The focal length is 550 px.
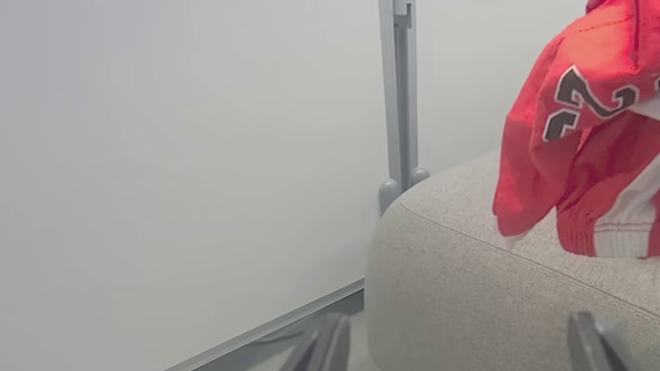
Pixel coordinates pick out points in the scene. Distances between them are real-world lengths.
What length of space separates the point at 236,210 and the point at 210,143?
0.098 meters

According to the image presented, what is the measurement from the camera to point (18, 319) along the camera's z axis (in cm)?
63.5

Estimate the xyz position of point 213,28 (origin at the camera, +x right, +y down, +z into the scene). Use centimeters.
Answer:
(-12.5, -17.1, 66.9)

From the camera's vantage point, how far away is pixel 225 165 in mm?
728

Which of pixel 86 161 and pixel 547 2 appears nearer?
pixel 86 161

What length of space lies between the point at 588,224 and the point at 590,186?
15mm

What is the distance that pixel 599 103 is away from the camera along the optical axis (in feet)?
0.518

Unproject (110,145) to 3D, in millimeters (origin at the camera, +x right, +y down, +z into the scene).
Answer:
(-224, -38, 641)

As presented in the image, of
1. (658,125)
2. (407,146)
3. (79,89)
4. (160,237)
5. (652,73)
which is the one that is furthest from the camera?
(407,146)

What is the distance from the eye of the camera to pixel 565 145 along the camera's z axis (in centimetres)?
17.9

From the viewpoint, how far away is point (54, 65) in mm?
591

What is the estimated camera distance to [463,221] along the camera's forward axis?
506 millimetres

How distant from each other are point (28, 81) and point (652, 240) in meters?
0.569

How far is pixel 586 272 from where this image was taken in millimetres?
393

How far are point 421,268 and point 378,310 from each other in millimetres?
98

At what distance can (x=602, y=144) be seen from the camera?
0.187 meters

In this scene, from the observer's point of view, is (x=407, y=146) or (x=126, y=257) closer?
(x=126, y=257)

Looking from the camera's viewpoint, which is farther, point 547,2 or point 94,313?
point 547,2

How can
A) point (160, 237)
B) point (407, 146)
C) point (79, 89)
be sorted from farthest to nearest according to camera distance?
point (407, 146) → point (160, 237) → point (79, 89)

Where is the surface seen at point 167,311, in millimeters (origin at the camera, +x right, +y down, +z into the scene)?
(-202, 161, 736)

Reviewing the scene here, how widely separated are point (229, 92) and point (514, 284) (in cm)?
42.1

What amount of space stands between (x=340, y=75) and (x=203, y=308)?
0.365 m

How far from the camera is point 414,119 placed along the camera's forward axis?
87.7 centimetres
